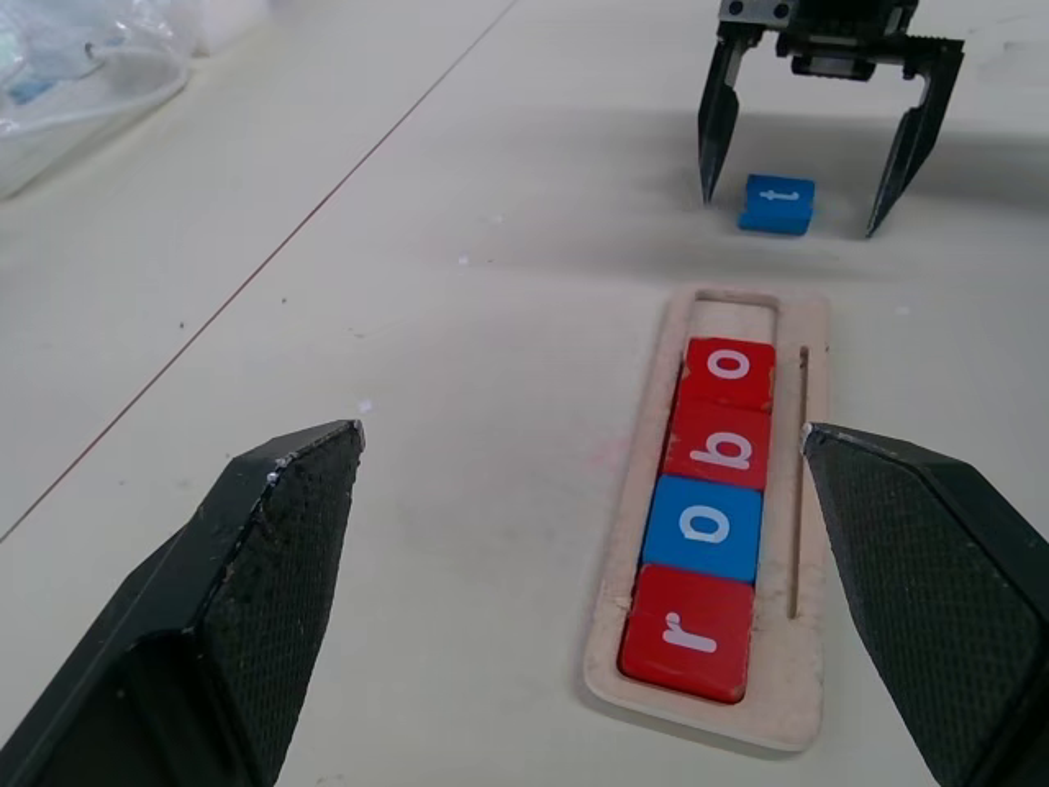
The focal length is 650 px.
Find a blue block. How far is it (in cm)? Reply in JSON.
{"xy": [705, 525], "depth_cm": 18.2}
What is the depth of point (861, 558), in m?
0.086
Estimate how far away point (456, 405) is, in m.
0.223
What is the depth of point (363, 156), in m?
0.346
